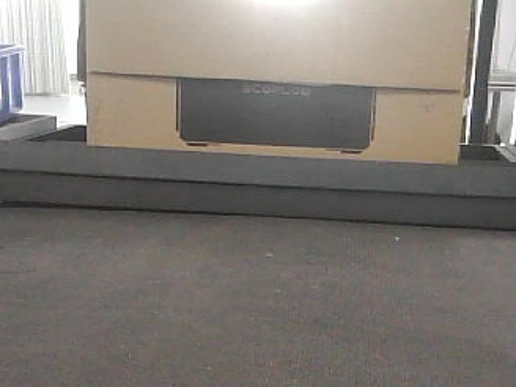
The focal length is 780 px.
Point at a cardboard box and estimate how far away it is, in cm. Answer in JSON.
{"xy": [351, 73], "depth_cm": 93.3}
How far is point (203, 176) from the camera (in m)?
0.940
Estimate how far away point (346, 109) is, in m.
0.943
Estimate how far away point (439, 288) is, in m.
0.729
